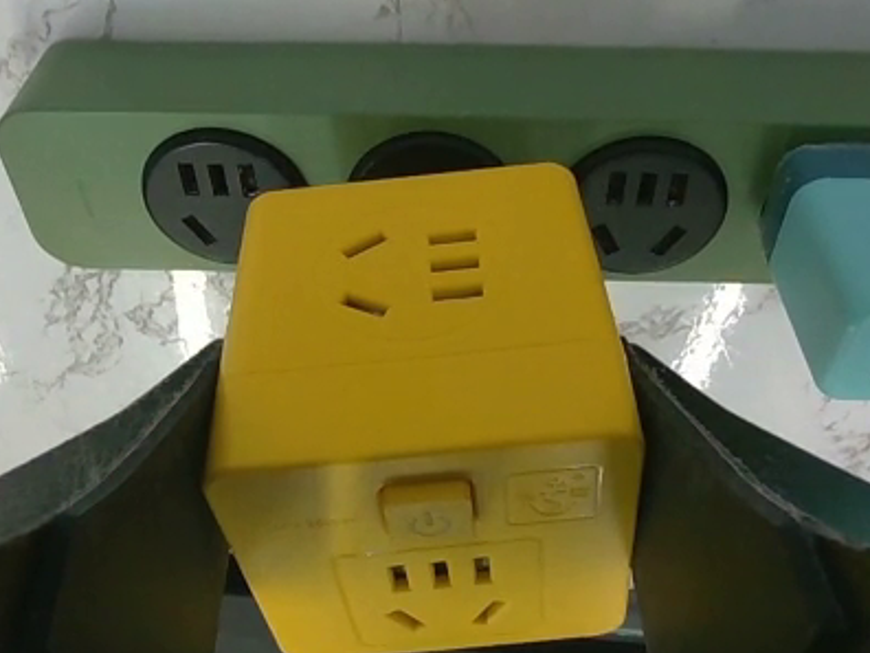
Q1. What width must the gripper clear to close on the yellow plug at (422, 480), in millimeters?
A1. 57

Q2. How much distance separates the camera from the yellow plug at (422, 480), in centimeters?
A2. 11.7

